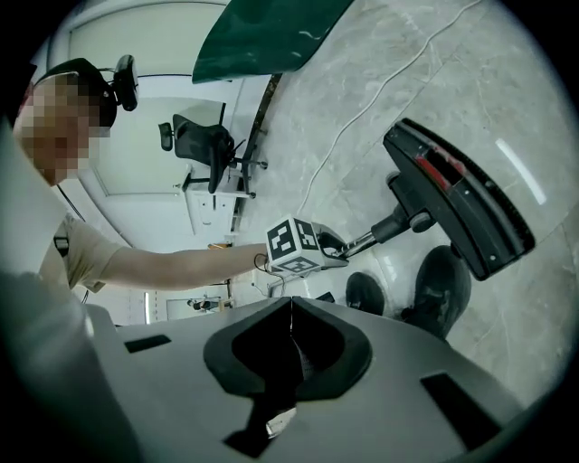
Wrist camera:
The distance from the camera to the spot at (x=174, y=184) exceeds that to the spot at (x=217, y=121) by 48.2 centimetres.
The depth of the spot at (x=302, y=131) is 60.9 centimetres.
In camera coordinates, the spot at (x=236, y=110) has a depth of 110.6 centimetres.
